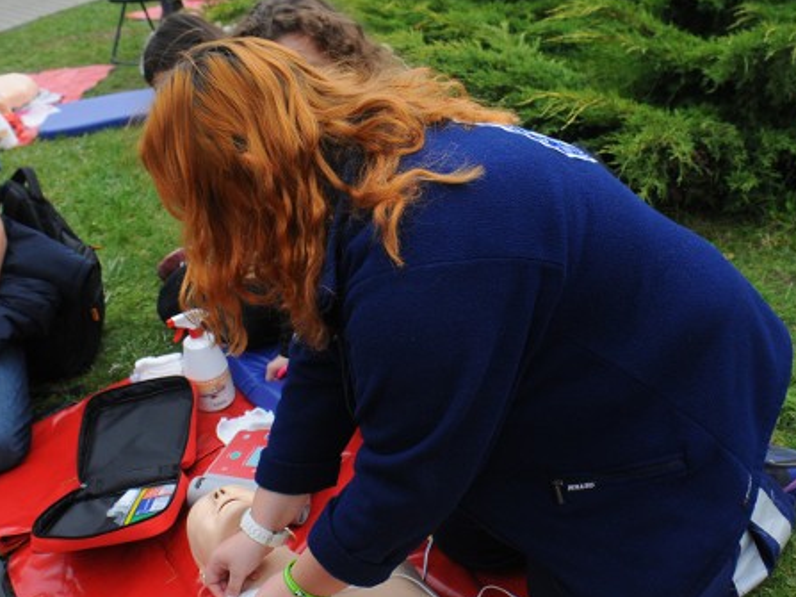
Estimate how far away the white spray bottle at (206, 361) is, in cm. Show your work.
Edge pixels: (187, 311), (219, 411)
Real size ≈ 36.4 cm
Apparent size = √((219 − 187)² + (411 − 311)²) = 105 px
Focal length ≈ 740 px
Distance from the camera = focal length × real size ÷ apparent size = 740 × 36.4 ÷ 105 = 256.5 cm
